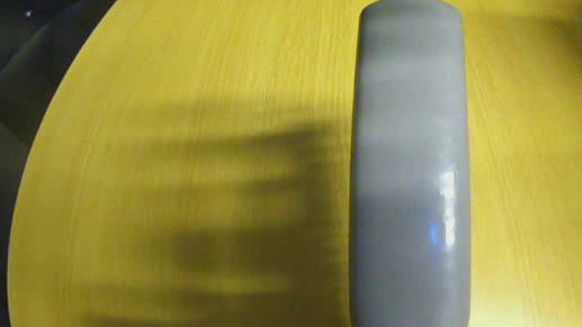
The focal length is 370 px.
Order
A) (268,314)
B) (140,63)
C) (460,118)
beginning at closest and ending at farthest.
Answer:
1. (460,118)
2. (268,314)
3. (140,63)

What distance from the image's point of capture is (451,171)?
3.72 inches

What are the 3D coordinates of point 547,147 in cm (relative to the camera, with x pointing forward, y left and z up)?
(22.7, -19.7, 1.5)

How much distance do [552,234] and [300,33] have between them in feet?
0.94

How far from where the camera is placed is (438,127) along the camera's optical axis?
0.10 m

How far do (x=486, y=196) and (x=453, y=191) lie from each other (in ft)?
0.51

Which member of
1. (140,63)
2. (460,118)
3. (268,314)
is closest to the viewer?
(460,118)

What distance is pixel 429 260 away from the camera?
8.9 cm

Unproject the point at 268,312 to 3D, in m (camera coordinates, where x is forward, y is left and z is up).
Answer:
(0.203, 0.020, -0.101)

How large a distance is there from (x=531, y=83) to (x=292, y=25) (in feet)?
0.76

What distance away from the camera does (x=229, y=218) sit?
0.778ft

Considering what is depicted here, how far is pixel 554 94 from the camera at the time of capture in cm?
25.0

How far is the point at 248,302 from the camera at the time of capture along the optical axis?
0.21 m

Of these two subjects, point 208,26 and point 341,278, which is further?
point 208,26

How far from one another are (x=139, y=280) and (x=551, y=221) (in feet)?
0.96

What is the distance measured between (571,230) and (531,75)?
0.550 ft

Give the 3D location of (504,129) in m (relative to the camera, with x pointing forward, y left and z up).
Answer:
(0.242, -0.163, 0.031)

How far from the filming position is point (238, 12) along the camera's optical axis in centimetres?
34.7

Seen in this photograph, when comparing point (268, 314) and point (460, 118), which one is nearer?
point (460, 118)

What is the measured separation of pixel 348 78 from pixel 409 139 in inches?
7.72

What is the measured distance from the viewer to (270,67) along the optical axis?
11.65 inches

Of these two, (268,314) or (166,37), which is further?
(166,37)

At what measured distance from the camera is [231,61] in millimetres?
308
